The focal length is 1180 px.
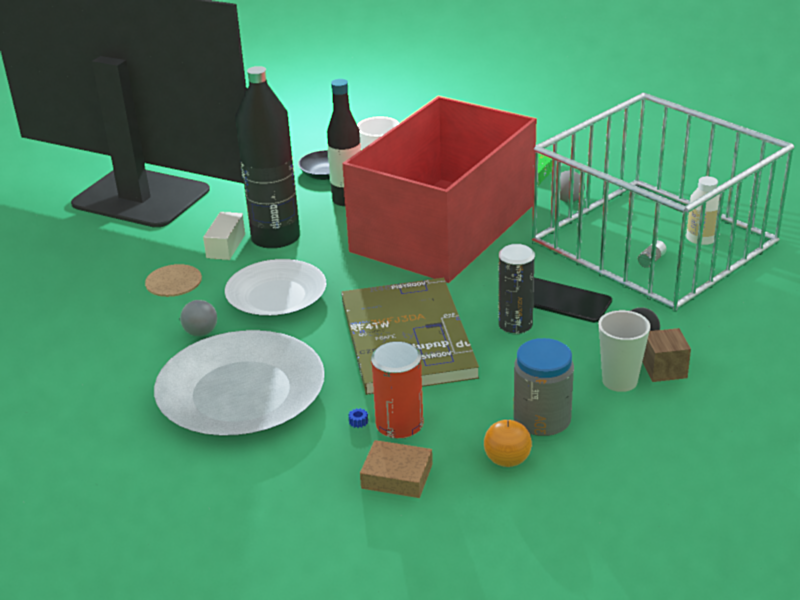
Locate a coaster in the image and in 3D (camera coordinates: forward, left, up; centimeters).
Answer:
[173,280], at (196.9, 37.7, 3.2)

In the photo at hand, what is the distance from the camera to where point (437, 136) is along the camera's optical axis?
2.169 metres

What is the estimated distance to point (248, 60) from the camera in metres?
2.755

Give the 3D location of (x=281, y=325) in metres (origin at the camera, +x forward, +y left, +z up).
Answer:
(1.855, 0.186, -0.040)

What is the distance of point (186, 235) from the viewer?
209.8cm

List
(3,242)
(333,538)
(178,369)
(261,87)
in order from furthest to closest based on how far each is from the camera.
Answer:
1. (3,242)
2. (261,87)
3. (178,369)
4. (333,538)

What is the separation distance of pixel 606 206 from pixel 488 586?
2.326ft

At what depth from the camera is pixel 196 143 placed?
81.93 inches

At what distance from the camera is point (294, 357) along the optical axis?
5.775ft

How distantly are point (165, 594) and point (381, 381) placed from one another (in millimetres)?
386

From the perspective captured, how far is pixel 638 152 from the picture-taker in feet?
7.021

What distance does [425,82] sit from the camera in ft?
8.561

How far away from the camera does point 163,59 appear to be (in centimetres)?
201.4

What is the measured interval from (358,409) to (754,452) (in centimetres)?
53.6

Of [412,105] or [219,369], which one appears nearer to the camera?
[219,369]

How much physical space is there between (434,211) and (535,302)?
215 millimetres

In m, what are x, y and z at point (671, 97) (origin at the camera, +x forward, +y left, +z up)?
(2.494, -0.572, 0.427)

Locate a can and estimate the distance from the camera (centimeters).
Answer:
(397, 390), 156.6 centimeters
